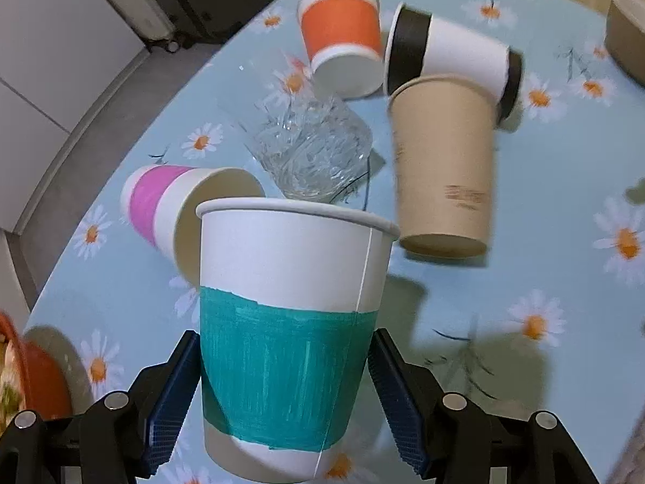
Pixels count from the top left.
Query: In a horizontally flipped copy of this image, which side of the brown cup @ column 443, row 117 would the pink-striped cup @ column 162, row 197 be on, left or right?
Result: Right
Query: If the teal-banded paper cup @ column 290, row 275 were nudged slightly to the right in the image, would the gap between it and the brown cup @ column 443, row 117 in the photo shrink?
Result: Yes
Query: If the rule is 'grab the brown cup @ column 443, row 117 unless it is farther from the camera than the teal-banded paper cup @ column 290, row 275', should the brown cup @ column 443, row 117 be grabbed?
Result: No
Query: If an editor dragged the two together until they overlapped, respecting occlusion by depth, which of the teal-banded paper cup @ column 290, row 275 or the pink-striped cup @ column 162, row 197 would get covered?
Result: The pink-striped cup
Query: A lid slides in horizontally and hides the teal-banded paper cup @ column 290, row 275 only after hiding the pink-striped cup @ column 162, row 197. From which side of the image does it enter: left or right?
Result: Left
